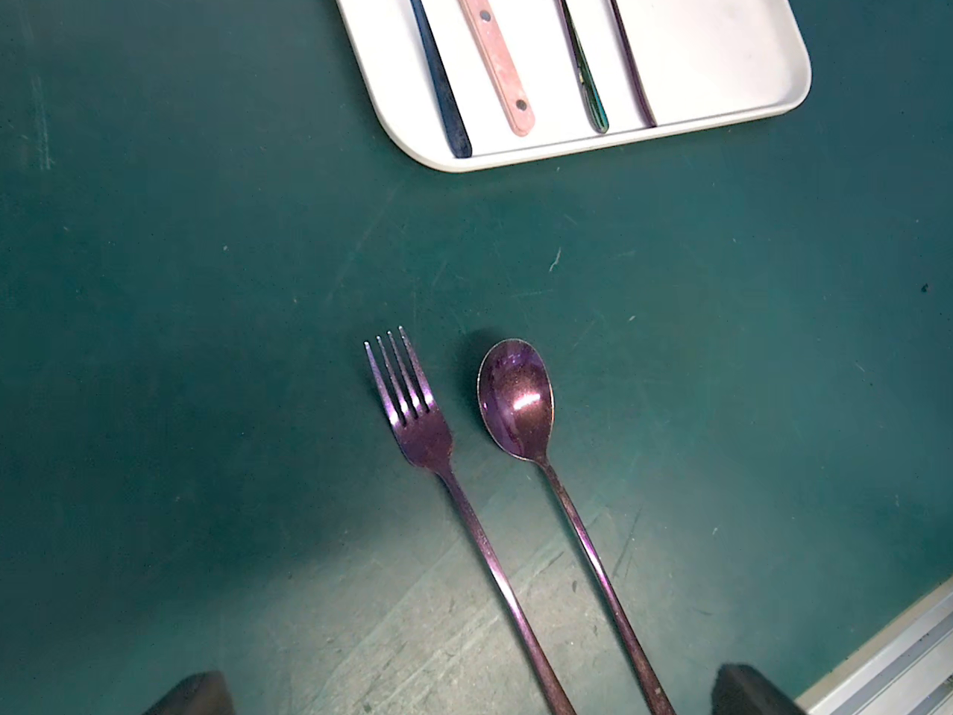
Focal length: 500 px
distance camera the purple spoon at (514,383)
A: 22.5 cm
B: 8.2 cm
C: 4.9 cm
D: 13.6 cm
A
Are my finger tips less than 20 cm off from the purple fork at (419,427)?
A: No
B: Yes
B
Is the purple spoon at (514,383) located at the right of the gripper, in this picture?
A: No
B: Yes
B
How would you describe where the white tray at (717,45) is, relative to the fingers, on all three gripper axes?
A: 15.6 cm right; 11.9 cm up; 31.3 cm forward
B: 15.6 cm right; 11.9 cm down; 31.3 cm forward
C: 15.6 cm left; 11.9 cm down; 31.3 cm forward
D: 15.6 cm left; 11.9 cm up; 31.3 cm forward
A
